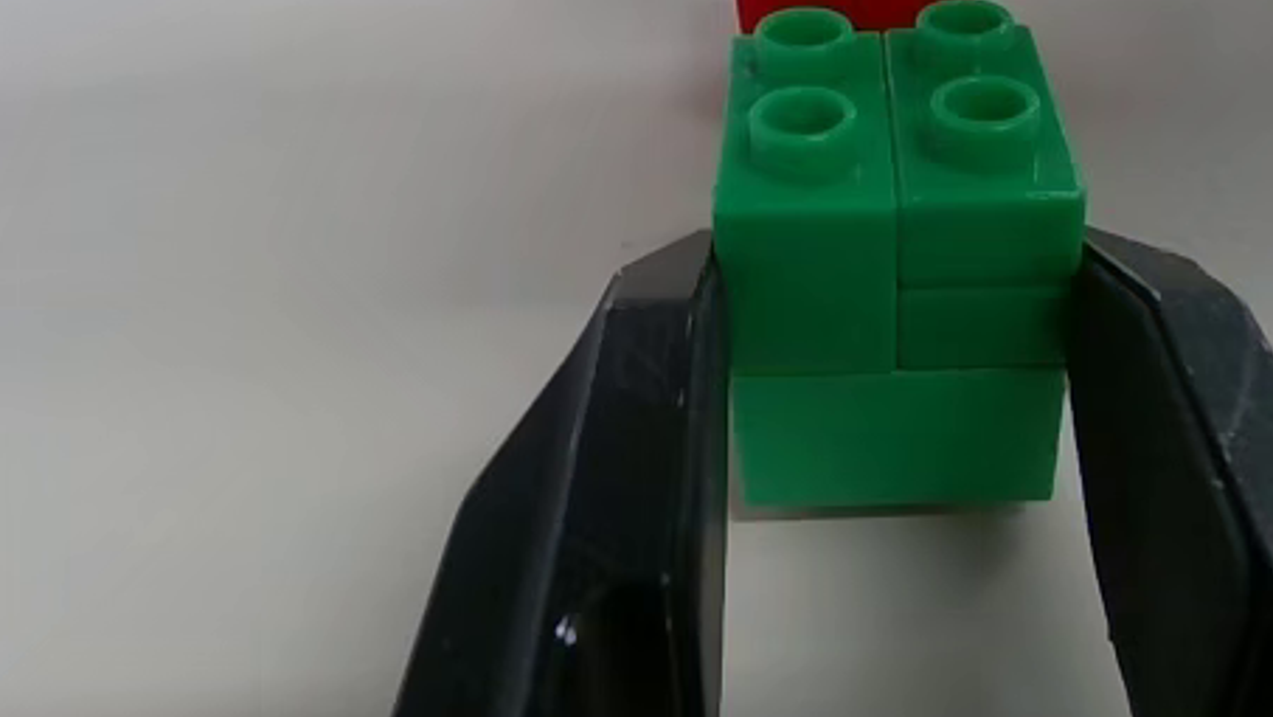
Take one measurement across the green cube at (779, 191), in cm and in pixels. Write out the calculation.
Actual span ≈ 1.5 cm
Endpoints: (715, 191), (895, 191)
Apparent span = 895 − 715 = 180 px
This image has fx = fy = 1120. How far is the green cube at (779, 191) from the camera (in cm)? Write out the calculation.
Distance = focal length × actual span ÷ apparent span = 1120 × 1.5 ÷ 180 = 9.3 cm
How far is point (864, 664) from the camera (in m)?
0.090
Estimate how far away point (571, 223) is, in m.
0.138
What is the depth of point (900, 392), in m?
0.103
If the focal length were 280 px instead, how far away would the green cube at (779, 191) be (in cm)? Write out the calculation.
Distance = focal length × actual span ÷ apparent span = 280 × 1.5 ÷ 180 = 2.3 cm
